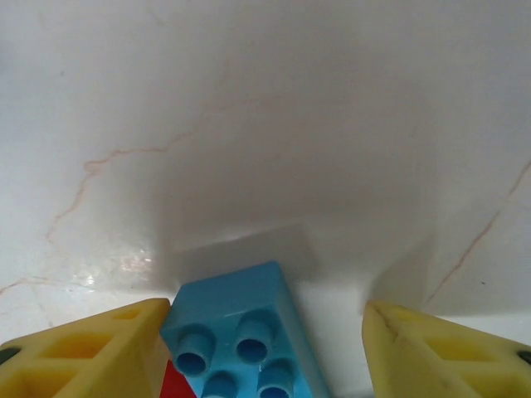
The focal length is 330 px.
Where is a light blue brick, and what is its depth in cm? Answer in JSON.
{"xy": [233, 333], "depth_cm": 8.2}
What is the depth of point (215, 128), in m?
0.081
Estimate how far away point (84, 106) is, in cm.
8.1
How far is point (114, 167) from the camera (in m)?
0.087
